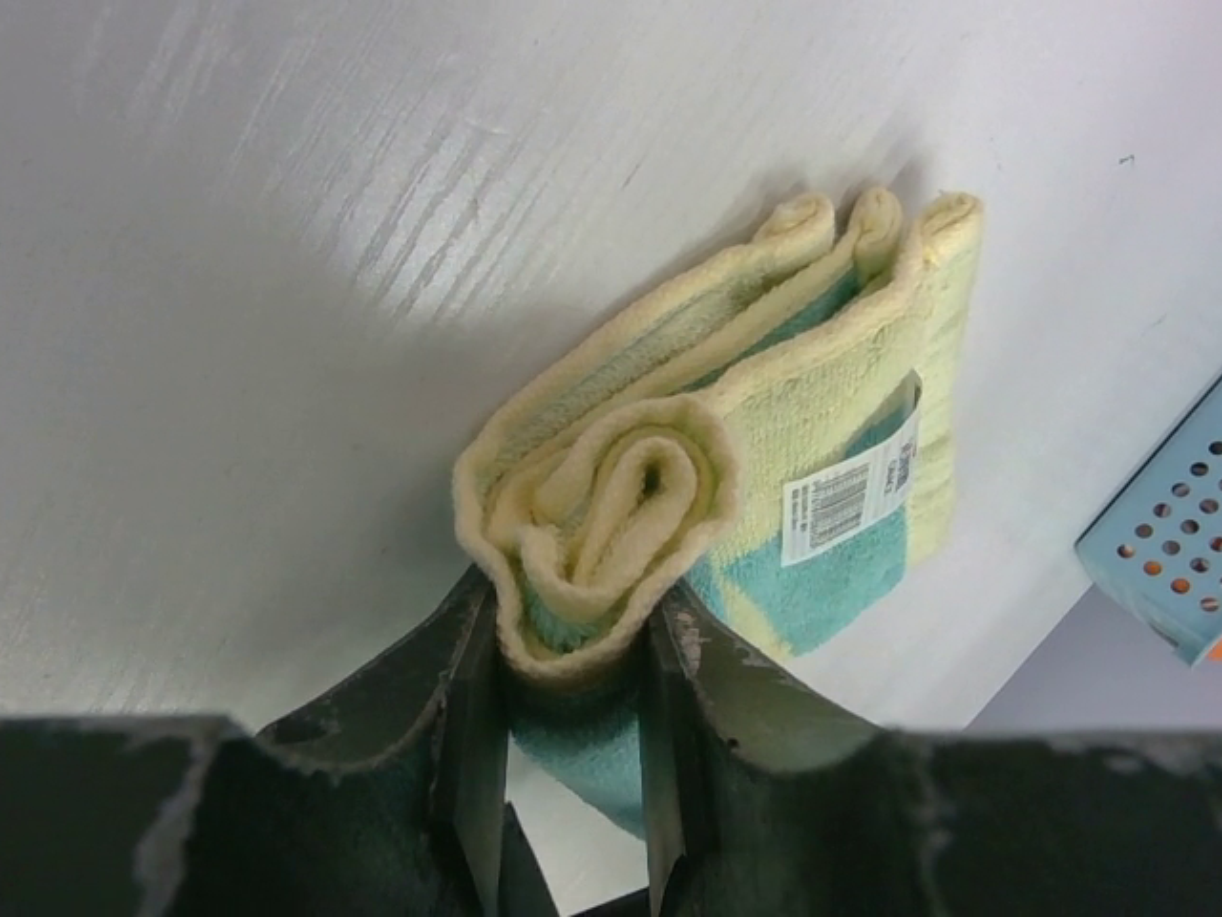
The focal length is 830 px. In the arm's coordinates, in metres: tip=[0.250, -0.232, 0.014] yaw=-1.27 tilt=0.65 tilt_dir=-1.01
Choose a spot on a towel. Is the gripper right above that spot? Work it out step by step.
Towel: pixel (770, 363)
Going straight down, the gripper lands at: (545, 536)
Offset right in the image ≈ 0.035 m
Offset up in the image ≈ 0.034 m
Image right, in the arm's axes = (cos(yaw), sin(yaw)) = (cos(-1.27), sin(-1.27)) = (0.296, -0.955)
Image up, in the arm's axes = (-sin(yaw), cos(yaw)) = (0.955, 0.296)
Move = offset right * image right + offset up * image up = 0.035 * (0.296, -0.955) + 0.034 * (0.955, 0.296) = (0.043, -0.023) m
Goal = tip + move = (0.250, -0.232) + (0.043, -0.023) = (0.293, -0.255) m
Distance to move = sqrt(0.043^2 + (-0.023)^2) = 0.049 m
Lined up (within 0.02 m)? 0.049 >= 0.02, so no
